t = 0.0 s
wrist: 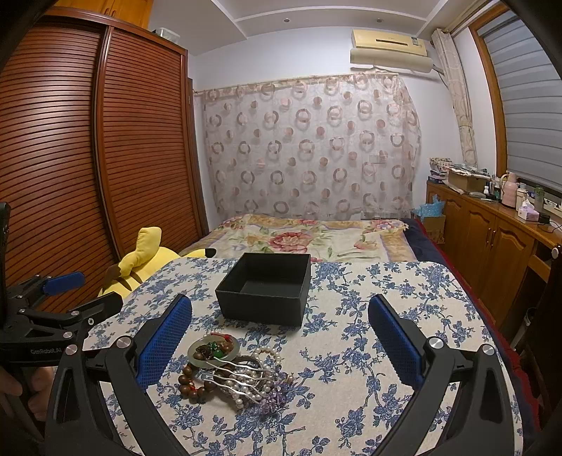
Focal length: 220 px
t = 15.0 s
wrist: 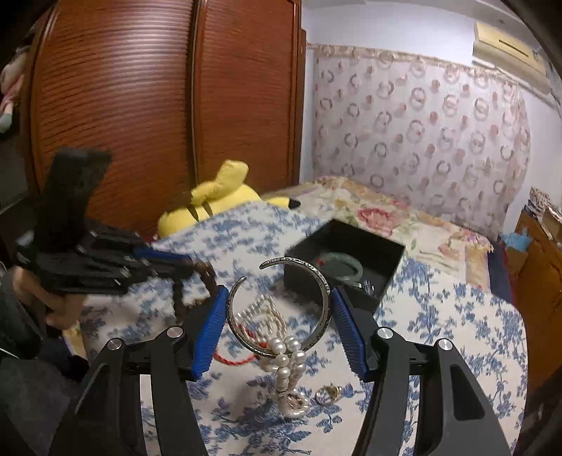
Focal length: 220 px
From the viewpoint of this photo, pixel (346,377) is 0.6 ft away.
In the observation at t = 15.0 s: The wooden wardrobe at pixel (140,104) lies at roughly 1.9 ft from the camera.
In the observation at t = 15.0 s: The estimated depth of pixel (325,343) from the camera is 0.7 ft.
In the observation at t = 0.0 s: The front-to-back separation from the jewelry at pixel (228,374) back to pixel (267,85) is 5.4 ft.
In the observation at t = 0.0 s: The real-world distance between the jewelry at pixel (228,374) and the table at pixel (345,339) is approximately 0.5 ft.
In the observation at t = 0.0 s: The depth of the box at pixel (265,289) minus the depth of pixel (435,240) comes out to -3.8 ft.
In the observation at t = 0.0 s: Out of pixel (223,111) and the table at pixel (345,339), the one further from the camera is pixel (223,111).
